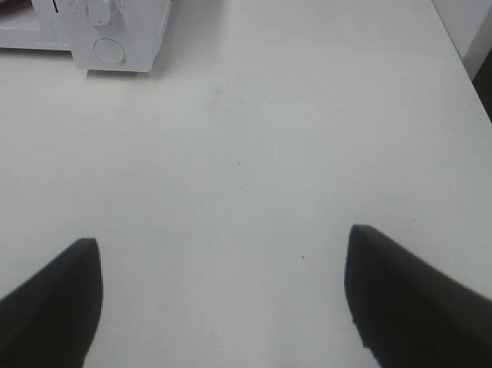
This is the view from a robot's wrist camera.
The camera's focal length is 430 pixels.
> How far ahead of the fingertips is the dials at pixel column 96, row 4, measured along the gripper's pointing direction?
About 359 mm, forward only.
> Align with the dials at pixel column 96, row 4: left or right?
Going by the photo, left.
